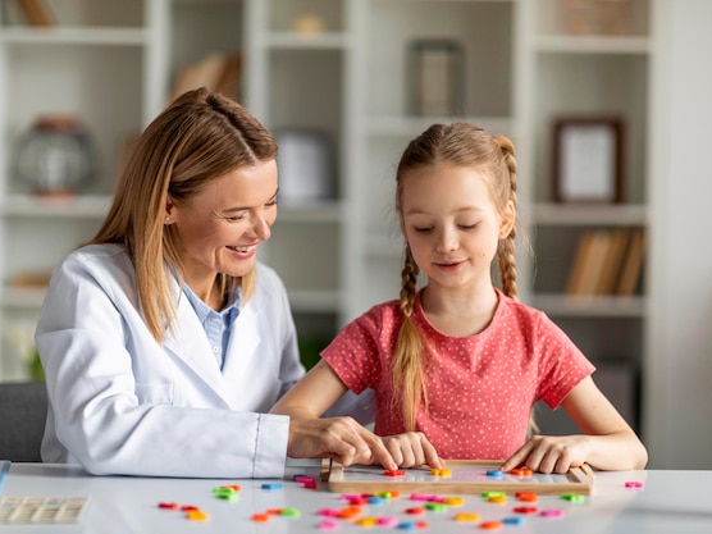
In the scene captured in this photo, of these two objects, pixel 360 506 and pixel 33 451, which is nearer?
pixel 360 506

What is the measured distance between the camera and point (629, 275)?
4.37 meters

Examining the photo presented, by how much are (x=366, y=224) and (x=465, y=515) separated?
330 centimetres

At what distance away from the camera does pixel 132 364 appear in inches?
70.3

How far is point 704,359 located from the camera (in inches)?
171

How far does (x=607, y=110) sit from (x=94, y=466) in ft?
11.1

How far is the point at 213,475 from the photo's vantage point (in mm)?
1567

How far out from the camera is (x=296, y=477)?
61.2 inches

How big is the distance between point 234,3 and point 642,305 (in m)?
1.89

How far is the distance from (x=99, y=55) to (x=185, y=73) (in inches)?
16.6

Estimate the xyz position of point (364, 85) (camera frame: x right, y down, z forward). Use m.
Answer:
(0.03, -0.67, 4.41)

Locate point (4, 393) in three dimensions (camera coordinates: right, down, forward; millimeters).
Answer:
(-620, 224, 2109)

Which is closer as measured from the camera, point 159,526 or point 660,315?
point 159,526

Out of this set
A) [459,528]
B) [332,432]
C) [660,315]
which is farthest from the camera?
[660,315]

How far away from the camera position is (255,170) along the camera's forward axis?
1.83 meters

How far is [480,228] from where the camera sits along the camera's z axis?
171 cm

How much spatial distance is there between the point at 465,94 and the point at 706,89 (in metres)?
0.87

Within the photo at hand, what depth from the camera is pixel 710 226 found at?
171 inches

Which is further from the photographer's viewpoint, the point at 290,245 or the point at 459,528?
the point at 290,245

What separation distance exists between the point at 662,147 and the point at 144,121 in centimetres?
189

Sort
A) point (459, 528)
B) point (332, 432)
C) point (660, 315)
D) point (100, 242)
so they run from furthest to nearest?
point (660, 315) > point (100, 242) > point (332, 432) > point (459, 528)

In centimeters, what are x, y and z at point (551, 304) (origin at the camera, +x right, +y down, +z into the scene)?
(71, 13, 436)

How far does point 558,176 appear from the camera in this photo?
4.45 meters
